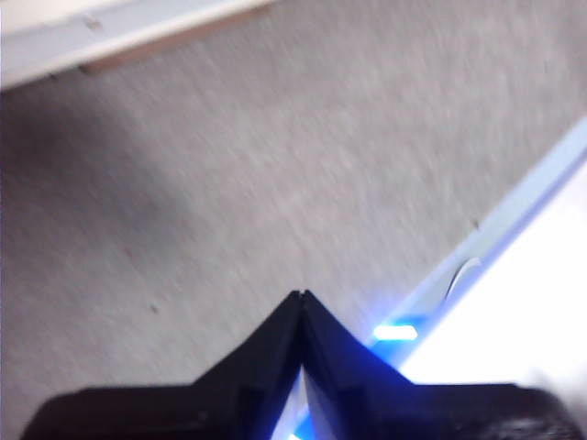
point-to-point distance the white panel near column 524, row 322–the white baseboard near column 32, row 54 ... 410 mm
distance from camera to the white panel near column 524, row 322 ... 367 mm
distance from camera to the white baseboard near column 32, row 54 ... 223 mm
